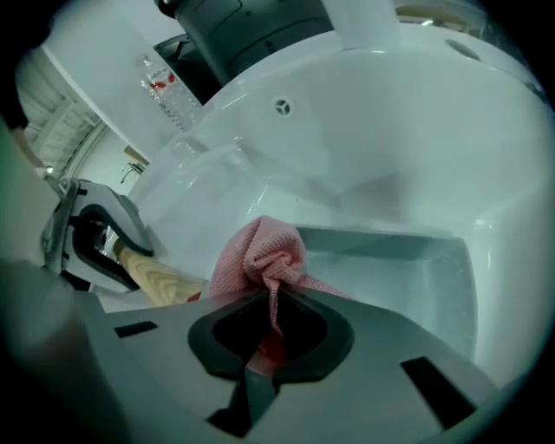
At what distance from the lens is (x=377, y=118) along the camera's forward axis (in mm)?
75

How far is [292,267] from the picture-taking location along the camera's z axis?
107mm

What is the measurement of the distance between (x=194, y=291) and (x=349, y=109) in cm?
19.9

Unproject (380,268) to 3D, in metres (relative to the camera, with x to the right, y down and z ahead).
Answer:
(0.097, 0.046, 0.099)

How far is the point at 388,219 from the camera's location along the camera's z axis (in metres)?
0.121

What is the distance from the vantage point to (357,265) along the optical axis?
0.108 metres

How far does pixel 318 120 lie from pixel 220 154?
15.0cm

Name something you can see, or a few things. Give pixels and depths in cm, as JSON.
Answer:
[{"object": "pink scrubber", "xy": [260, 257], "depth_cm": 10.2}]

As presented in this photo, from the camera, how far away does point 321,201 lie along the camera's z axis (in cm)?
17.3

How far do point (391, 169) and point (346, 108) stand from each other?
71 mm

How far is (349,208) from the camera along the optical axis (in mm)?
151

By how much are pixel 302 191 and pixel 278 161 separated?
5.5cm

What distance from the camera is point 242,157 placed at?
19.3cm

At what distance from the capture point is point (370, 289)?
0.093m

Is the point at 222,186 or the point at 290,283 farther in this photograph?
the point at 222,186

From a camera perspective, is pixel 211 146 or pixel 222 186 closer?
pixel 222 186

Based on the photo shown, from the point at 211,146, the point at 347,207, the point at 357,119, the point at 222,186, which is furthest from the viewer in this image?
the point at 211,146

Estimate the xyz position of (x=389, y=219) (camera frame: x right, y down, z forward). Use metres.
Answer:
(0.127, 0.000, 0.120)
